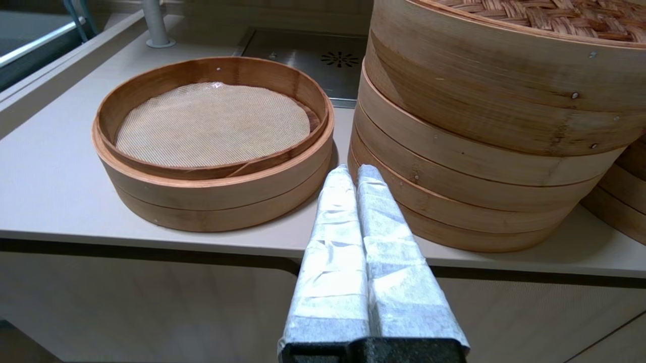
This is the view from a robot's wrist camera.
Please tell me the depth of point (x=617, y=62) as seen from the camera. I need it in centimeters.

Estimated at 18.4 centimeters.

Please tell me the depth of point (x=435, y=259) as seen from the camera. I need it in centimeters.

Estimated at 32.0 centimeters.

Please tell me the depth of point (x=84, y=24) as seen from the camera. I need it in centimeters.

Estimated at 61.2 centimeters.

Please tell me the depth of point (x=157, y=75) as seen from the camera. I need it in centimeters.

Estimated at 41.9 centimeters.

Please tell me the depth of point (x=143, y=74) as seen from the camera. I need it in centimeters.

Estimated at 40.6 centimeters.

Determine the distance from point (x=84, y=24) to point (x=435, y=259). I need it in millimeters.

It's about 739 millimeters.

